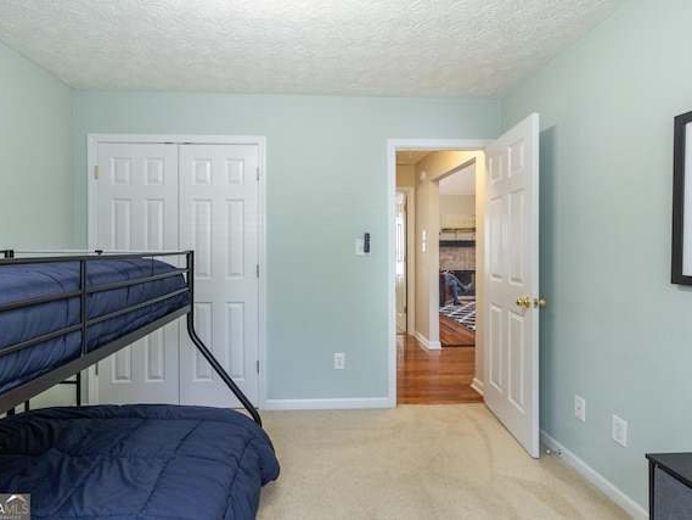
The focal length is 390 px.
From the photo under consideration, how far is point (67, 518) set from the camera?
3.62 feet

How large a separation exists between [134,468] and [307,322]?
5.39 feet

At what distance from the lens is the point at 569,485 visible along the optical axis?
198 cm

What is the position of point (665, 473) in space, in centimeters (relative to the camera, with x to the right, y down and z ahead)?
(101, 67, 123)

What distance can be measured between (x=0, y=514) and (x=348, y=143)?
8.57 feet

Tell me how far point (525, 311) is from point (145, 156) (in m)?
2.79

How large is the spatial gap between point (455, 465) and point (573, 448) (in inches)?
26.0

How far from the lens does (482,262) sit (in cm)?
327

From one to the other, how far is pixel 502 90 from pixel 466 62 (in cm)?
60

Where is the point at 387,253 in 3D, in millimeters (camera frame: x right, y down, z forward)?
(313, -46, 2939)

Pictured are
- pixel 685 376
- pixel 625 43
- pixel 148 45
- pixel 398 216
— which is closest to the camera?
pixel 685 376

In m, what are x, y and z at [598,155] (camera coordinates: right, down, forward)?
(1.27, -0.53, 1.96)

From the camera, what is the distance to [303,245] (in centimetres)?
289

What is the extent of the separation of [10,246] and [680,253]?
3311 millimetres

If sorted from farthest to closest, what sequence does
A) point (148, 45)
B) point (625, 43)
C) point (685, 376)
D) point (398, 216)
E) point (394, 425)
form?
point (398, 216) → point (394, 425) → point (148, 45) → point (625, 43) → point (685, 376)

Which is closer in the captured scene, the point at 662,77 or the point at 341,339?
the point at 662,77

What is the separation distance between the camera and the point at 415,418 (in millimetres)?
2761

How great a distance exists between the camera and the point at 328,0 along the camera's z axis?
1753 millimetres

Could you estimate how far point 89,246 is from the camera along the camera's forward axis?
9.18 ft

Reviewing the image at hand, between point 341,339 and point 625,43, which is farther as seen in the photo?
point 341,339

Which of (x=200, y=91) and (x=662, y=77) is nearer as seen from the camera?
(x=662, y=77)

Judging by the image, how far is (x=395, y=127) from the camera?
293 centimetres

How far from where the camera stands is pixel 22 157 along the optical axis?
2305 millimetres
